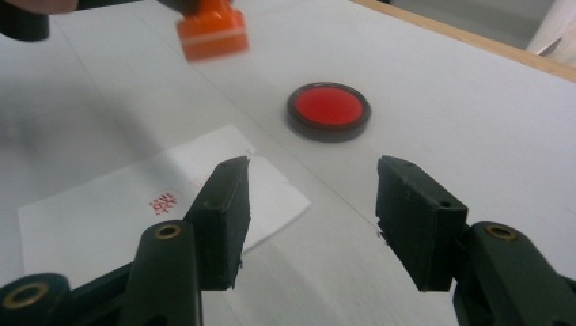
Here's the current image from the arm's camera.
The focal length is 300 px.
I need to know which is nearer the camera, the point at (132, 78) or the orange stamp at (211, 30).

The orange stamp at (211, 30)

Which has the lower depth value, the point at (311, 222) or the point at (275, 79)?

The point at (311, 222)

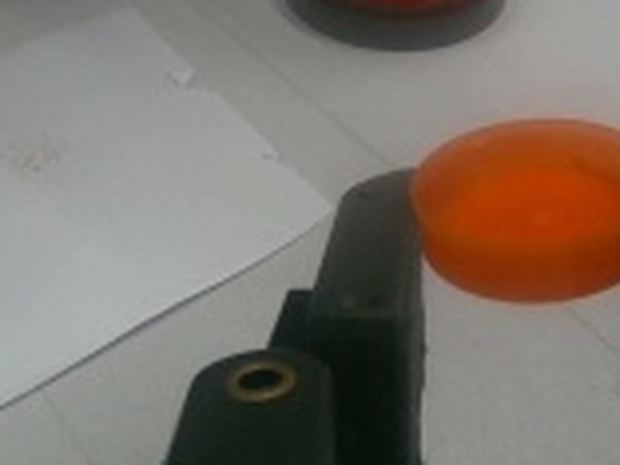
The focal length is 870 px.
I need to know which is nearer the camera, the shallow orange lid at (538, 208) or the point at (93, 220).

The shallow orange lid at (538, 208)

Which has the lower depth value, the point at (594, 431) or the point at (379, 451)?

The point at (379, 451)

